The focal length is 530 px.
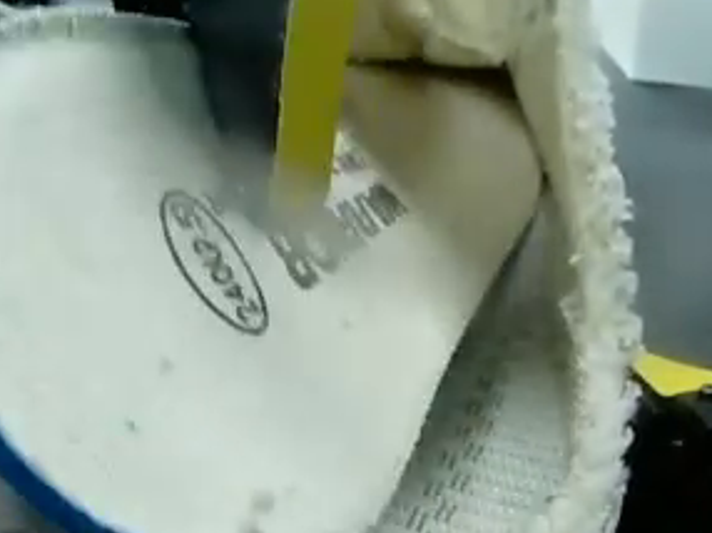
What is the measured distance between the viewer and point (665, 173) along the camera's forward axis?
202 millimetres

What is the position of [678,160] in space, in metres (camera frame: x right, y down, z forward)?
(0.150, -0.045, 0.210)

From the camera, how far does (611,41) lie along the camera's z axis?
34.4cm

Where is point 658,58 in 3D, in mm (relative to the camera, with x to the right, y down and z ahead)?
(199, -132, 287)

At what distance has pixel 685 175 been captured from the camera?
199mm

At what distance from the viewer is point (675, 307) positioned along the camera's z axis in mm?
138

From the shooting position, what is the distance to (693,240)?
0.534 feet

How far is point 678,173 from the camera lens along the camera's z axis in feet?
0.659

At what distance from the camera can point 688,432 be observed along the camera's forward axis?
0.070 metres

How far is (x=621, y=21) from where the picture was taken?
0.316m

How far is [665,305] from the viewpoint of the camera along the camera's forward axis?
14.0 cm
